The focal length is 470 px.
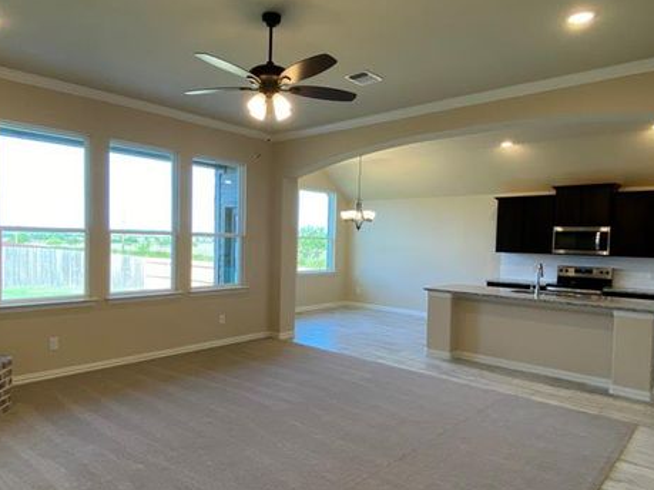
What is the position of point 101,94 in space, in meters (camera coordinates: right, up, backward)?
(-2.46, 1.62, -5.01)

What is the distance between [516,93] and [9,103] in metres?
4.91

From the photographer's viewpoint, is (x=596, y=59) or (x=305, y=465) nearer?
(x=305, y=465)

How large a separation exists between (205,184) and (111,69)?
2172mm

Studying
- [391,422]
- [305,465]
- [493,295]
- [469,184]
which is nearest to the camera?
[305,465]

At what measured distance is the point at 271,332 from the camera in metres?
7.05

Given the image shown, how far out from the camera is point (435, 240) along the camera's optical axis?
31.4 feet

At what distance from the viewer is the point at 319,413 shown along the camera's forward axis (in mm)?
3926

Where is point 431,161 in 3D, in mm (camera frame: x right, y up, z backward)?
(1817, 1461, -8436)

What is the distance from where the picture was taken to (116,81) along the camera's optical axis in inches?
184

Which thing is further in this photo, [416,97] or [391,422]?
[416,97]

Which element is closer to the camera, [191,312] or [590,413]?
[590,413]

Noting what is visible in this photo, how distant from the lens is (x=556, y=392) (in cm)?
477

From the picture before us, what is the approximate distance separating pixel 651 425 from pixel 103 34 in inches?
215

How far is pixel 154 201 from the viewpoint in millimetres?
5661

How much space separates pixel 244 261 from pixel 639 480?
5.02 m

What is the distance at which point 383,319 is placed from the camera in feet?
29.7

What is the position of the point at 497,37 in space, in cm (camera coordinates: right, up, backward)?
(126, 154, -359)

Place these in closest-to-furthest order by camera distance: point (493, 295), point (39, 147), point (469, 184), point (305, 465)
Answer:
1. point (305, 465)
2. point (39, 147)
3. point (493, 295)
4. point (469, 184)

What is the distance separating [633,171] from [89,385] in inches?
308

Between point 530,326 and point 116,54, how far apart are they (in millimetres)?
5167

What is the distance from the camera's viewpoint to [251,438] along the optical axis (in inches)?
134

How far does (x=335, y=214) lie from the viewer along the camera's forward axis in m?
10.6
